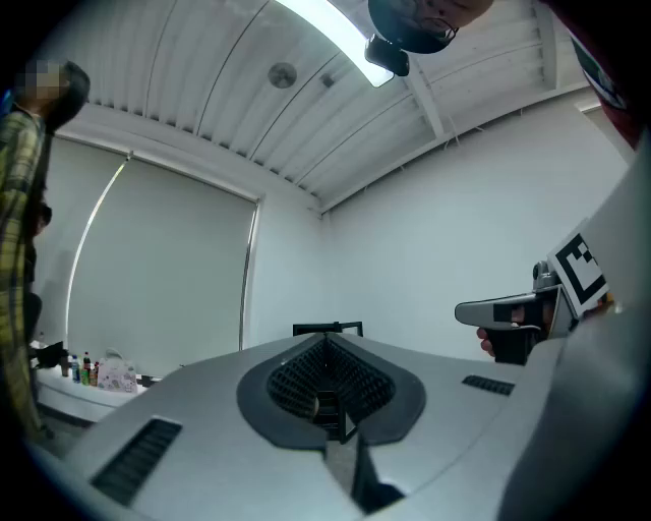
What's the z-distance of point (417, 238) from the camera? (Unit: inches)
Roughly 60.4 inches.
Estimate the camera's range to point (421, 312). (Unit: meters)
I'd estimate 1.309 meters.
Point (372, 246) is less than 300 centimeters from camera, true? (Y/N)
Y.
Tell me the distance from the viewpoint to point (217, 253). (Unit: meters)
I'd estimate 1.470 meters.
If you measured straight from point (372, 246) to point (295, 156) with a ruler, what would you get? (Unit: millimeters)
Somewhere around 1565 millimeters.
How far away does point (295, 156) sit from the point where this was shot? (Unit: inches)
Roughly 70.2 inches from the viewpoint.
